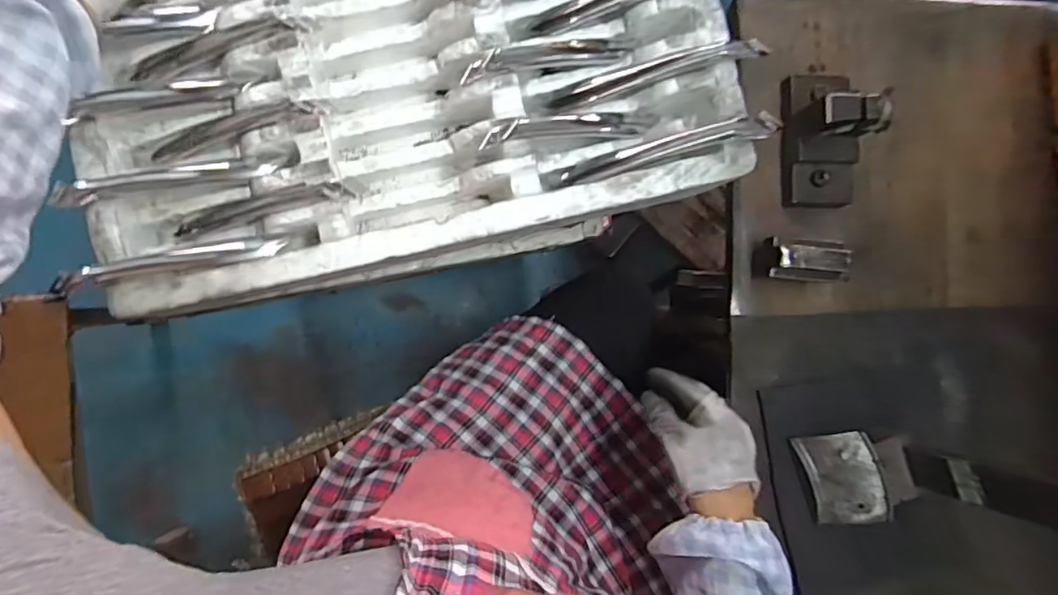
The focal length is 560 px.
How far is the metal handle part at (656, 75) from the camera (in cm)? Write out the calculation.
Edge pixels: (546, 105), (759, 42)
True span ~ 18.3 cm
Span in pixels = sqrt((759 - 546)**2 + (105 - 42)**2) = 222 px
Distance = focal length * true span / span in pixels = 560 * 18.3 / 222 = 46.2 cm
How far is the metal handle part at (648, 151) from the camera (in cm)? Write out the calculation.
Edge pixels: (546, 182), (776, 121)
True span ~ 19.9 cm
Span in pixels = sqrt((776 - 546)**2 + (182 - 121)**2) = 238 px
Distance = focal length * true span / span in pixels = 560 * 19.9 / 238 = 46.8 cm
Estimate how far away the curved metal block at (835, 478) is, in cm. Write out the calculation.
Edge pixels: (830, 434), (859, 525)
True span ~ 9.3 cm
Span in pixels = sqrt((859 - 830)**2 + (525 - 434)**2) = 96 px
Distance = focal length * true span / span in pixels = 560 * 9.3 / 96 = 54.2 cm
